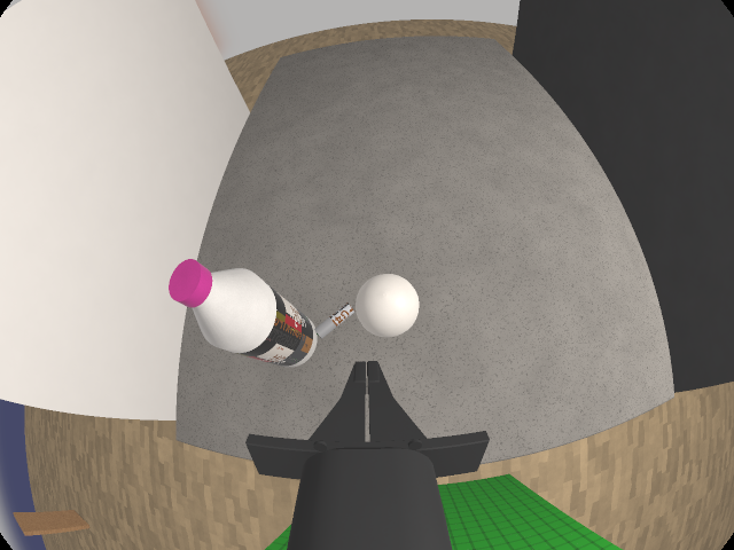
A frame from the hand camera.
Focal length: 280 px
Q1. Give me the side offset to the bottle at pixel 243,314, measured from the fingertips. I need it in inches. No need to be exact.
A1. 3 inches to the left.

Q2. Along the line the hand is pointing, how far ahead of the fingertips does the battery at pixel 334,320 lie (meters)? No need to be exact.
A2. 0.15 meters.

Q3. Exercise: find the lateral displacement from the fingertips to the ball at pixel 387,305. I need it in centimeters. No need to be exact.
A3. 2 centimeters to the right.

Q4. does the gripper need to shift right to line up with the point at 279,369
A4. No.

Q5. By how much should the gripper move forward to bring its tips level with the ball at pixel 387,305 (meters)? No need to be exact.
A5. 0.10 meters.

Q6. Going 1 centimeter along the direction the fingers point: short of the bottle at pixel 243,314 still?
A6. Yes.

